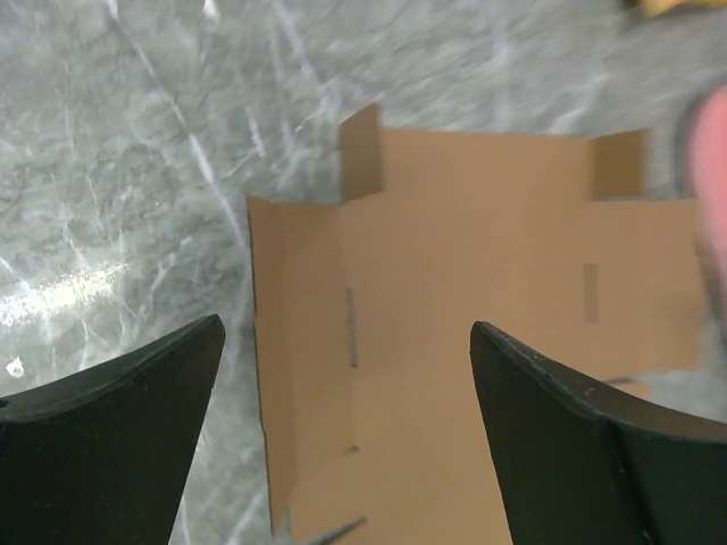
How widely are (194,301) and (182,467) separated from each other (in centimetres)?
18.6

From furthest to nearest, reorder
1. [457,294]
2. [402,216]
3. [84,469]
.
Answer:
[457,294] → [402,216] → [84,469]

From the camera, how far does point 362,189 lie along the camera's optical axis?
30.8cm

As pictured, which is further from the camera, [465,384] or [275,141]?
[465,384]

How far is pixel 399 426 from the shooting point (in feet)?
1.167

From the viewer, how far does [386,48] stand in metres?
0.343

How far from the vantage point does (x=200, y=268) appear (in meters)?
0.292

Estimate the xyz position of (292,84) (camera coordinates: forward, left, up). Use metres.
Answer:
(0.314, 0.049, 0.135)

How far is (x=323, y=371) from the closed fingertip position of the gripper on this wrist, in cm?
16.8

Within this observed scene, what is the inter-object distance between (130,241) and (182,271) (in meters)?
0.036

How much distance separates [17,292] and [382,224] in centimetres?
23.8

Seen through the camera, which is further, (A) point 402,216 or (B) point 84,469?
(A) point 402,216

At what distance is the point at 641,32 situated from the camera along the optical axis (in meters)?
0.464

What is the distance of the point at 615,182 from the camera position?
15.76 inches

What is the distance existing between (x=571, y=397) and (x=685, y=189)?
538 millimetres

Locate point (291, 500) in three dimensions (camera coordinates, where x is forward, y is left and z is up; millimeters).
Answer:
(320, 51, -163)

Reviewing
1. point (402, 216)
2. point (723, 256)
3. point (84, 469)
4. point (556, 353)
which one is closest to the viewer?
point (84, 469)

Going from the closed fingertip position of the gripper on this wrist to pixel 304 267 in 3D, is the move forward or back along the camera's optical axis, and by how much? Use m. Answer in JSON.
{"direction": "forward", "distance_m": 0.146}

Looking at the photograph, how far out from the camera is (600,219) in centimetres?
44.5

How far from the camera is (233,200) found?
299mm

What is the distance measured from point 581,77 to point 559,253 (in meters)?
0.174

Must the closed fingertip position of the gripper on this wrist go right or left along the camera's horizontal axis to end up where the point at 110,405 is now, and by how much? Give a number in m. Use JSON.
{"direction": "left", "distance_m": 0.042}

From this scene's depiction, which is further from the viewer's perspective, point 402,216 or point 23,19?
point 402,216

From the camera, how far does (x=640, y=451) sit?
0.192 ft

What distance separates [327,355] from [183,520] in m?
0.143

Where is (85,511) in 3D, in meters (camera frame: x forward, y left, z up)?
(0.079, 0.049, -0.042)

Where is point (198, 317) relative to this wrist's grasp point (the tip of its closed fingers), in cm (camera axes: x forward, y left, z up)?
(14.3, 10.2, -1.0)
